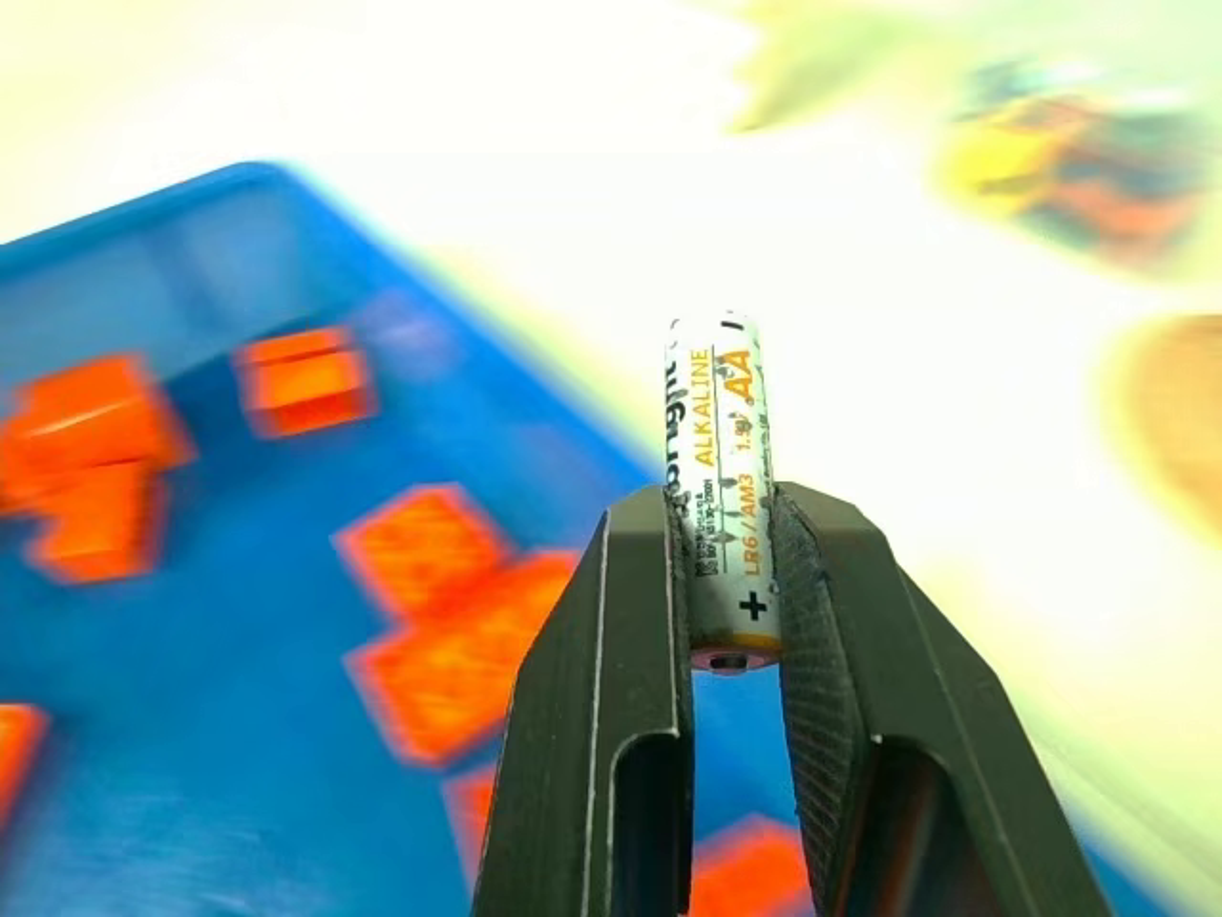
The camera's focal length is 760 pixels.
How far is the battery @ (718,457) from where the picture was taken? Use a full sentence.
Answer:
The camera sees the battery @ (718,457) at a depth of 9.5 centimeters.
How far does the orange brick @ (430,545) lie from the point of view of this shot? Use a full sentence.
Answer:
In this image, the depth of the orange brick @ (430,545) is roughly 20.4 centimeters.
Is the orange brick @ (430,545) small enough across to fit a 7.8 centimeters opening? Reply YES or NO.
Answer:
YES
In three-dimensional space, how far apart are the battery @ (718,457) and the orange brick @ (430,545)? Tell me briefly.
Answer:
Straight-line distance, the battery @ (718,457) to the orange brick @ (430,545): 12.7 centimeters.
